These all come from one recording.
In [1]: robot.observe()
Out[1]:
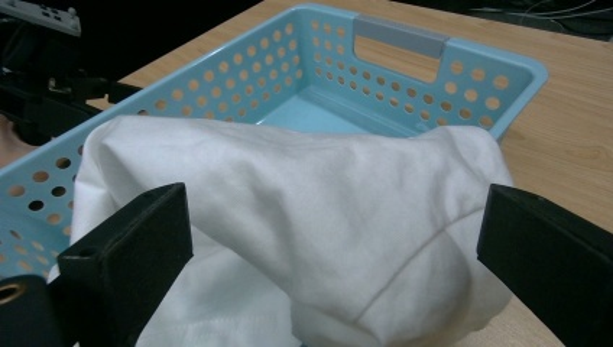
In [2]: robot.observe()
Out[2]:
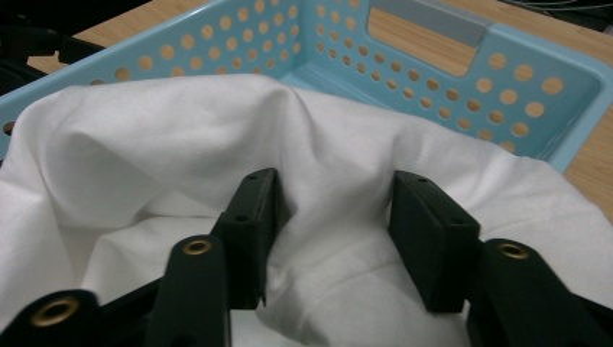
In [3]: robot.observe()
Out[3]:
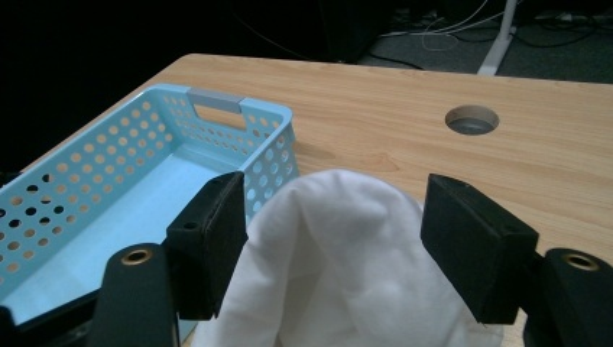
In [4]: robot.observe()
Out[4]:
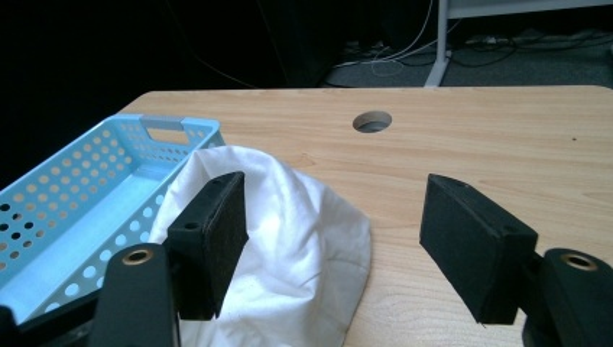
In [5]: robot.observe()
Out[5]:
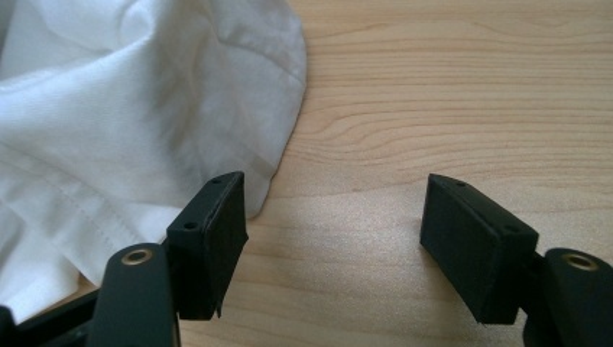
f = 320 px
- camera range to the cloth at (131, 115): 73 millimeters
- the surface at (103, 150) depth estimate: 80 millimeters
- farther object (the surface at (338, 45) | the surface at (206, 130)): The surface at (338, 45)
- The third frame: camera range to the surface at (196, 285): 69 millimeters
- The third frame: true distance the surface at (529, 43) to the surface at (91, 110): 1868 millimeters
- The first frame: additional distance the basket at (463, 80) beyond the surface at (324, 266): 126 millimeters
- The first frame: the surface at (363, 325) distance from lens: 84 millimeters
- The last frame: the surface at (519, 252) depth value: 61 millimeters
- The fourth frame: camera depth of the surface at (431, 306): 223 millimeters
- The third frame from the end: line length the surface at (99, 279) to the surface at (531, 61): 1713 millimeters
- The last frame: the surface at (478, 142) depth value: 124 millimeters
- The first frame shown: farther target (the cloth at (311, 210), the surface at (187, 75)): The surface at (187, 75)
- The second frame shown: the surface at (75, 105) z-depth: 124 millimeters
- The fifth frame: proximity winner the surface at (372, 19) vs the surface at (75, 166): The surface at (75, 166)
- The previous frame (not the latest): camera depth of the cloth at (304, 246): 181 millimeters
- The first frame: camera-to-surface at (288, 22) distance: 283 millimeters
